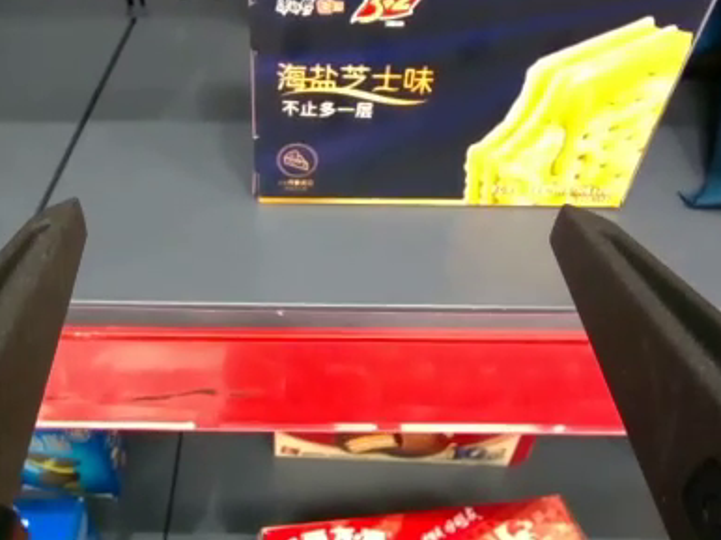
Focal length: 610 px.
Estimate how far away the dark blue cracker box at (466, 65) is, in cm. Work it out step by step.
Actual span ≈ 16.3 cm
Edges: (251, 62), (682, 69)
Span in the image = √((682 − 251)² + (69 − 62)²) = 431 px
Depth = focal length × actual span / span in the image = 610 × 16.3 / 431 = 23.1 cm
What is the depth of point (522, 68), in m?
0.230
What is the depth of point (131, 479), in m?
0.619
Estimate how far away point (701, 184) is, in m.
0.283
